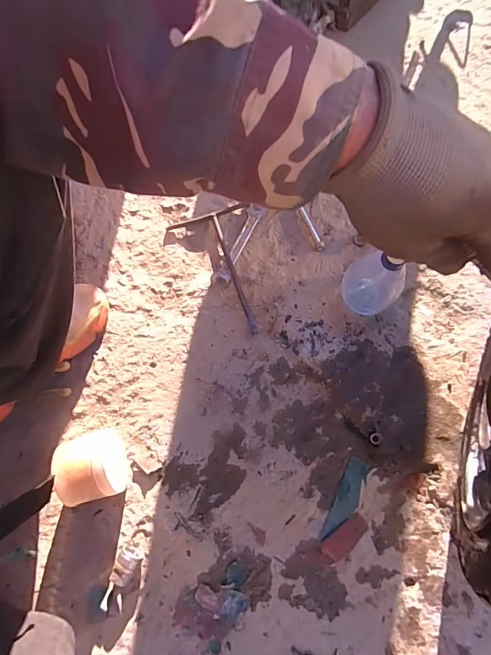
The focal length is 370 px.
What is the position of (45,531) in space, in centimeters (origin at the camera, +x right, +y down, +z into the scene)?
(-27.5, 28.1, 52.1)

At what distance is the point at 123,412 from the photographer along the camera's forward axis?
56.9 centimetres

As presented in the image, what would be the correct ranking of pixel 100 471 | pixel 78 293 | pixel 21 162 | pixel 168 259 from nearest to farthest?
pixel 21 162, pixel 100 471, pixel 78 293, pixel 168 259

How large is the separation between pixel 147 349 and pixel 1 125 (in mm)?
420

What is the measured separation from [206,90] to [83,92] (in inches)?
2.71

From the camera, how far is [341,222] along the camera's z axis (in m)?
0.645

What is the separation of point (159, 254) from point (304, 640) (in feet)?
1.967

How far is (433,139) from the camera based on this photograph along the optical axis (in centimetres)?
18.1

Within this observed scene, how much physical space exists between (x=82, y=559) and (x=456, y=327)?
0.647 meters

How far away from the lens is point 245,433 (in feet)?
1.791

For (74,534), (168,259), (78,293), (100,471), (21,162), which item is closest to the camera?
(21,162)

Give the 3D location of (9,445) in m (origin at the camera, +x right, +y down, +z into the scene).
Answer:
(-0.345, 0.173, 0.558)

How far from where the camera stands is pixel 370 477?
1.687 ft

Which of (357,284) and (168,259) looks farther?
(168,259)

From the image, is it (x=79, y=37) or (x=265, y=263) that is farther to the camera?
(x=265, y=263)

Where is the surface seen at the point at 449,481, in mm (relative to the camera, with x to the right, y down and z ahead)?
(288, 216, 506)

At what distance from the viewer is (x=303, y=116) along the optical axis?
0.174 meters

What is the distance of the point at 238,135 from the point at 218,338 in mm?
430

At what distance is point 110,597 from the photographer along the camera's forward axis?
0.485 meters

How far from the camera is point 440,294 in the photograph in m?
0.597

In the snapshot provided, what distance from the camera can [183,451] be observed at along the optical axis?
544 millimetres

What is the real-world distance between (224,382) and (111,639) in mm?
355

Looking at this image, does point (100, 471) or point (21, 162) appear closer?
point (21, 162)
